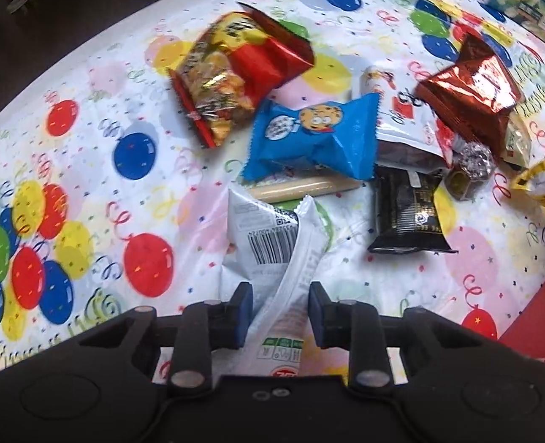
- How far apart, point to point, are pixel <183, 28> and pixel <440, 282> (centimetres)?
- 32.9 centimetres
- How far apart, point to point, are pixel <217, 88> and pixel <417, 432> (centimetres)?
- 20.1 centimetres
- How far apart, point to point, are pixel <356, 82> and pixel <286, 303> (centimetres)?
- 19.6 centimetres
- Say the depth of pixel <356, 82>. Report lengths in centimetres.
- 24.1 centimetres
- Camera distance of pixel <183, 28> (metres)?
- 0.273 metres
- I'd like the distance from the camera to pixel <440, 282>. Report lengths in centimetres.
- 18.9 centimetres
